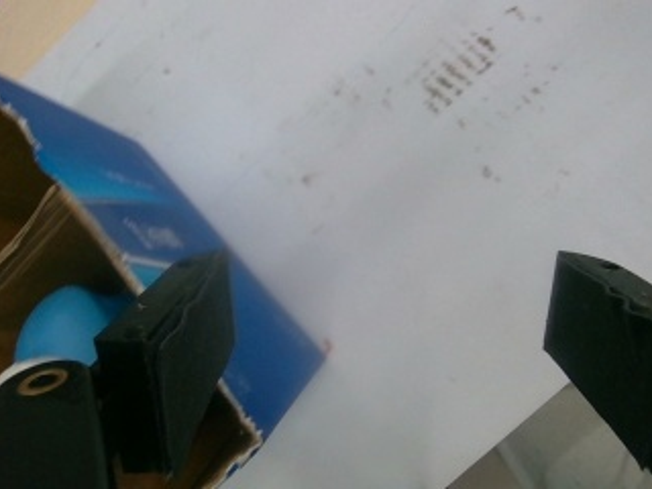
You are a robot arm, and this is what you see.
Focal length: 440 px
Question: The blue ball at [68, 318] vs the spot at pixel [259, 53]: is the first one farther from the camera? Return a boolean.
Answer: false

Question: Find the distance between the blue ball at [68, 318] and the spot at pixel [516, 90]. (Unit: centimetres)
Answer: 34.1 centimetres

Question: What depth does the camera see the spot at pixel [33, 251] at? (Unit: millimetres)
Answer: 234 millimetres

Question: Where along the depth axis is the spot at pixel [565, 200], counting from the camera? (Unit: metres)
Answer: 0.336 metres

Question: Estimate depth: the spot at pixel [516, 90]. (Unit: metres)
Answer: 0.343 metres

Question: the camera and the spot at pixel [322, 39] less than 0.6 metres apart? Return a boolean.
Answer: true

